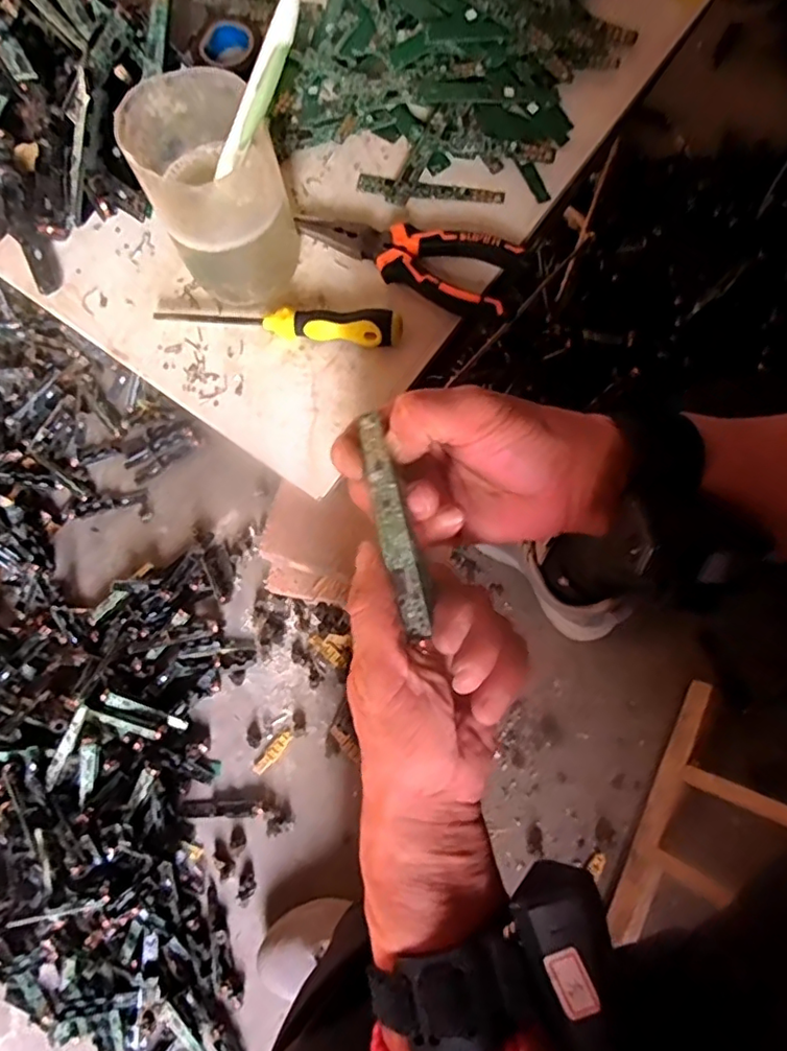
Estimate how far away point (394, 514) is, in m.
0.259
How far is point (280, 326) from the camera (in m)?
0.380
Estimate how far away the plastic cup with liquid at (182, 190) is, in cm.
36.0
